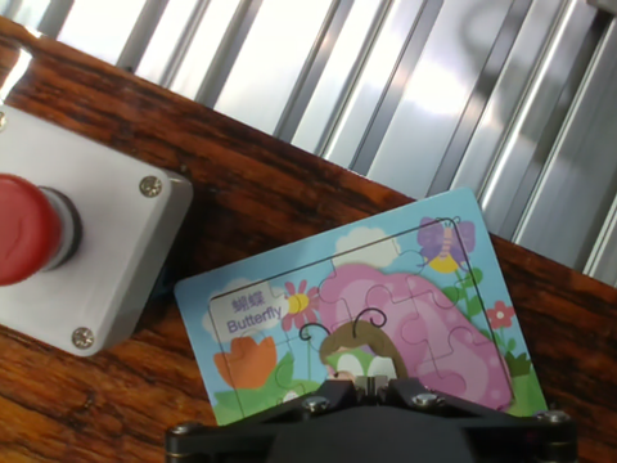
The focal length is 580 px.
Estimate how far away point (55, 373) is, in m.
0.269
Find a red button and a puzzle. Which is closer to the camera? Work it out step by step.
Red button: pixel (13, 220), depth: about 17.6 cm
Puzzle: pixel (375, 300), depth: about 27.3 cm
Compare the depths: 17.6 < 27.3
Answer: red button
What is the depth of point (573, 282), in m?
0.284
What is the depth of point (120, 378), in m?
0.271
